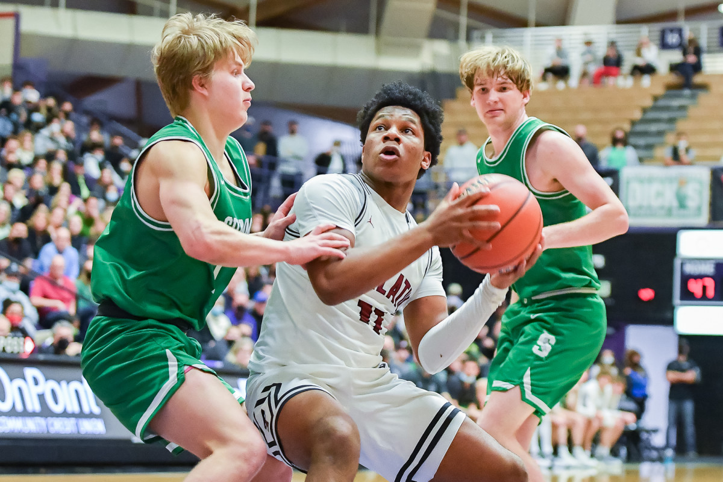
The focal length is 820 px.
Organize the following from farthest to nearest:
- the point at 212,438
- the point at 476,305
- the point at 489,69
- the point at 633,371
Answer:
the point at 633,371 → the point at 489,69 → the point at 476,305 → the point at 212,438

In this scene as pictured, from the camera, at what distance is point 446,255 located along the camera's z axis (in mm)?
13328

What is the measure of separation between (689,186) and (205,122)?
10648mm

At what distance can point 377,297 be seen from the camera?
3.38 m

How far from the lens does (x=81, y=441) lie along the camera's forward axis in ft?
23.9

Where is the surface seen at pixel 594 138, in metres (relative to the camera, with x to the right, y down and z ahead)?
(4.97, -2.17, 17.45)

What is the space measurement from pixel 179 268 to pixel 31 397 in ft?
15.3

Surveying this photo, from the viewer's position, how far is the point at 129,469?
7.59 meters

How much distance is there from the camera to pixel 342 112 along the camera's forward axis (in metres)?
20.1

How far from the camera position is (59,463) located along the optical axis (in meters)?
7.11

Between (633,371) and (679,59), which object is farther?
(679,59)

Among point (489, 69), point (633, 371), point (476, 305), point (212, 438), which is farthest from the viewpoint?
point (633, 371)

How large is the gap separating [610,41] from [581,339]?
1611cm

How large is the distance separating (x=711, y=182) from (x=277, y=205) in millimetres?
6967

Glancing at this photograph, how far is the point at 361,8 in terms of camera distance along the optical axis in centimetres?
2088

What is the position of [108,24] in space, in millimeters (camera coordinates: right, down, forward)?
(-5751, -4929, 18672)

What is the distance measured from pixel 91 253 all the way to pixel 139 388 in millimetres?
7092

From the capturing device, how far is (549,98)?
18359 mm

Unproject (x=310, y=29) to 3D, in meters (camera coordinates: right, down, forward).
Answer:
(-1.31, -5.44, 21.12)

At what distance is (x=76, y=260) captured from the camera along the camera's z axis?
9188 mm

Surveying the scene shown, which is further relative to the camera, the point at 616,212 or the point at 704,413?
the point at 704,413

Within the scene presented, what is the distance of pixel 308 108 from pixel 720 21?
984 cm

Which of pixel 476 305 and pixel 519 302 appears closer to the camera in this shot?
pixel 476 305
